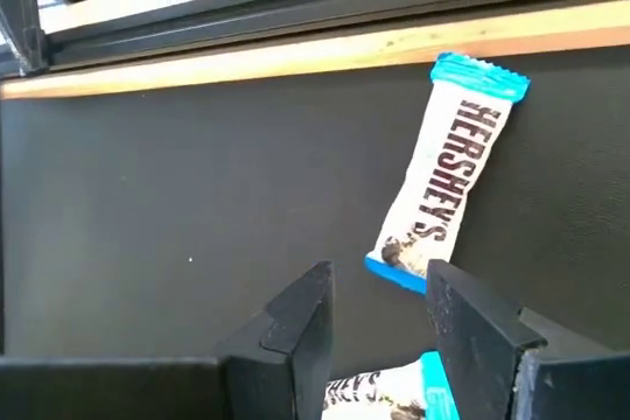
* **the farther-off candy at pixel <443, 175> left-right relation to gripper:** right
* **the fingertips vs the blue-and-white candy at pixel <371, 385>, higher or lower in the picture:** higher
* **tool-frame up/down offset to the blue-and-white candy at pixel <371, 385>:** 66 mm down
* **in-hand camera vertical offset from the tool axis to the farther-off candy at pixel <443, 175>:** 20 mm up
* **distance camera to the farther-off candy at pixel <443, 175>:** 136 mm
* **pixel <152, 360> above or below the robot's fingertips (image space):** below
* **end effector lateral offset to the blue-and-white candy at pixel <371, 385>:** 2 mm to the left
